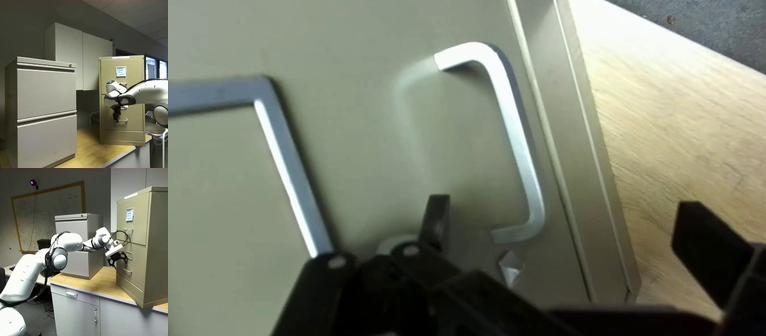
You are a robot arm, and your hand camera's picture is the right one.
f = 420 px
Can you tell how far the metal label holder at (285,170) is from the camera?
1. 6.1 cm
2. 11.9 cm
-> 2
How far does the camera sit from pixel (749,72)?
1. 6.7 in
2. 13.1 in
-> 2
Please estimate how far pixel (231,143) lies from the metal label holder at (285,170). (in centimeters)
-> 1.5 cm
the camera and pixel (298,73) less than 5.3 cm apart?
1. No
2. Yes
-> 1
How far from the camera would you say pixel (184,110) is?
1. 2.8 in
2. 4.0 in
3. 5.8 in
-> 2
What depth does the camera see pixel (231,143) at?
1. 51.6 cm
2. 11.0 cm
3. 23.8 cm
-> 2
